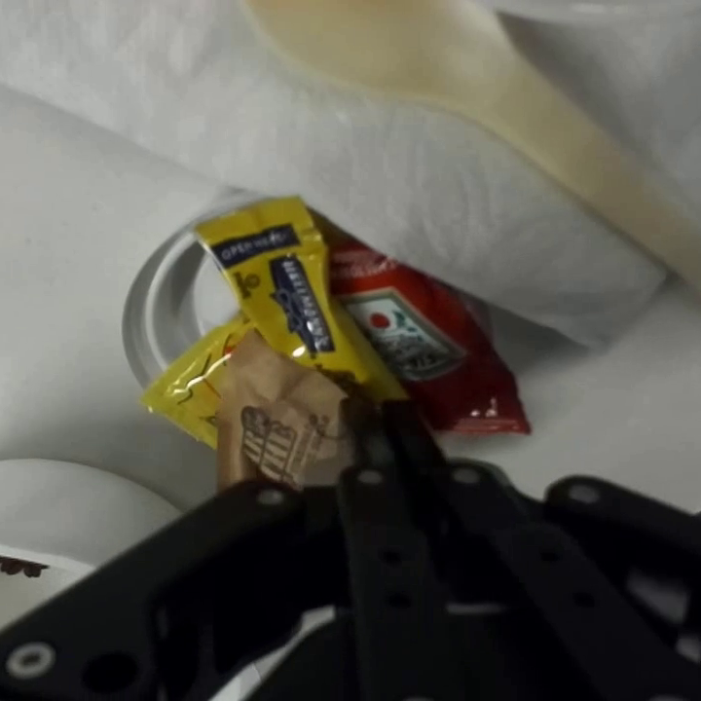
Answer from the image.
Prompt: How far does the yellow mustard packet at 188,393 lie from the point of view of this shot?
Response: About 0.197 m

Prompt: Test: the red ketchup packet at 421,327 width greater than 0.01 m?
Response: Yes

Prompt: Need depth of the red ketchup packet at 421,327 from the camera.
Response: About 0.167 m

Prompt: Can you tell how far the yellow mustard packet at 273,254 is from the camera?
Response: About 0.161 m

